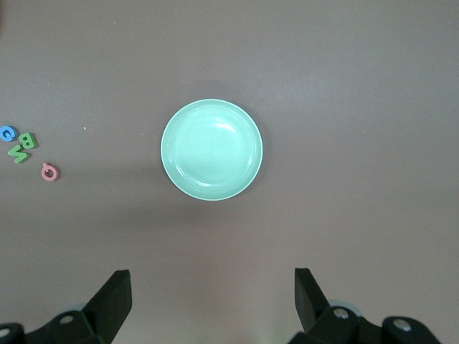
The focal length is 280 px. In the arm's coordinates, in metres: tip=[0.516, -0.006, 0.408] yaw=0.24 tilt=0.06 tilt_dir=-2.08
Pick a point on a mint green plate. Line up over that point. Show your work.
Mint green plate: at (211, 143)
Where the gripper would land: (232, 170)
Gap right in the image ≈ -0.042 m
Gap up in the image ≈ 0.055 m
Image right, in the arm's axes = (cos(yaw), sin(yaw)) = (cos(0.24), sin(0.24)) = (0.971, 0.238)
Image up, in the arm's axes = (-sin(yaw), cos(yaw)) = (-0.238, 0.971)
Move = gap right × image right + gap up × image up = -0.042 × (0.971, 0.238) + 0.055 × (-0.238, 0.971) = (-0.054, 0.043) m
Goal = tip + move = (0.516, -0.006) + (-0.054, 0.043) = (0.462, 0.037) m
Distance to move = √((-0.054)² + 0.043²) = 0.069 m
Lined up before moving (within 0.02 m)? 0.069 ≥ 0.02, so no
